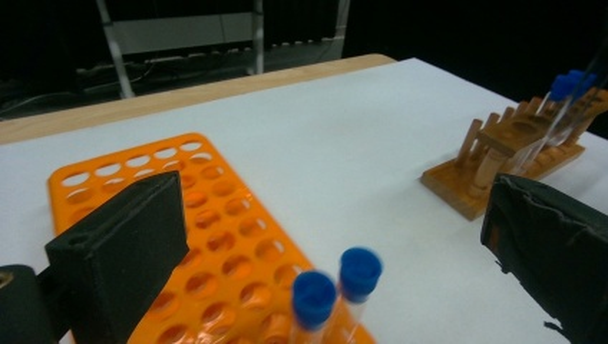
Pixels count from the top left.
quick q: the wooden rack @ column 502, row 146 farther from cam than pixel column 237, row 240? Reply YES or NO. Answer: YES
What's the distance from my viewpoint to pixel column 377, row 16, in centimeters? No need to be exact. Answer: 138 centimeters
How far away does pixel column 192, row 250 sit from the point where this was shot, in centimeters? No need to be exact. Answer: 20 centimeters
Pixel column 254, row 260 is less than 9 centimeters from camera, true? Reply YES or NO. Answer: NO
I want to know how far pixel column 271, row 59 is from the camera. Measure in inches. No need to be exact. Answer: 90 inches
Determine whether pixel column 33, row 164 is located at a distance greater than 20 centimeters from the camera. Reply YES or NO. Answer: YES
